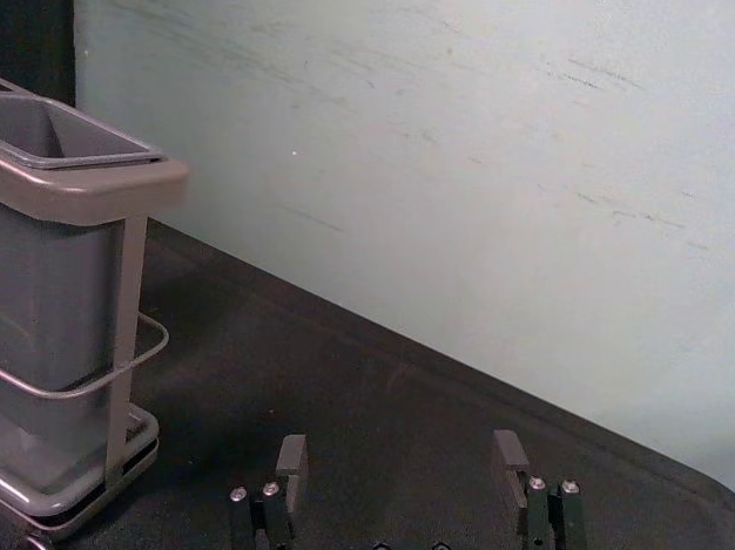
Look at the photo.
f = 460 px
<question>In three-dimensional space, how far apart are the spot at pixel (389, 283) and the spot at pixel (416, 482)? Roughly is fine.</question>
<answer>About 49 centimeters apart.</answer>
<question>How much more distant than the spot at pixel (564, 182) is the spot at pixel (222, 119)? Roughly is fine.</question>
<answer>The spot at pixel (222, 119) is 12 centimeters farther back.</answer>
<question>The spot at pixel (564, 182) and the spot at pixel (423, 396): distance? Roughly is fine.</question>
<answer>About 42 centimeters apart.</answer>
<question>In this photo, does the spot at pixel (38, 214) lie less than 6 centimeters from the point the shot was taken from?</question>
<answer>no</answer>
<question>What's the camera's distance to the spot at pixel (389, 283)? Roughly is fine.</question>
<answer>77 centimeters.</answer>
